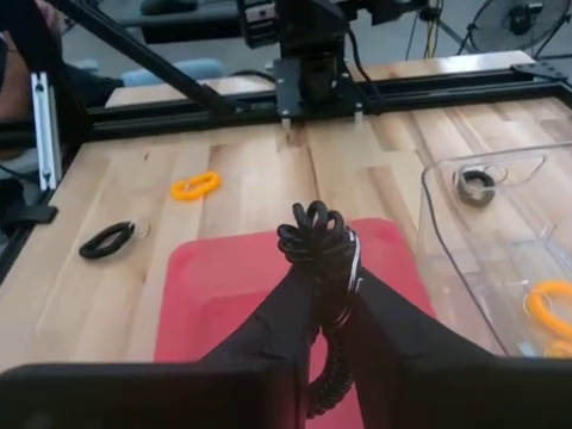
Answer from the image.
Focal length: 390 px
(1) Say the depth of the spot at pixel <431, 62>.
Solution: 67.7cm
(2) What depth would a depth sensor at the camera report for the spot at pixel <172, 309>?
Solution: 28.9cm
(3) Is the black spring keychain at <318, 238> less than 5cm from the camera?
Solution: no
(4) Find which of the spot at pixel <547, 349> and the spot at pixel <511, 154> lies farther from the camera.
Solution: the spot at pixel <511, 154>
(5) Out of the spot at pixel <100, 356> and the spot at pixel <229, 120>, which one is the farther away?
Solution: the spot at pixel <229, 120>
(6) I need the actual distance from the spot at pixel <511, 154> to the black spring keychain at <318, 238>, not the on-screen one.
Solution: 47.2cm
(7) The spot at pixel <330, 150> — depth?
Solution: 51.1cm
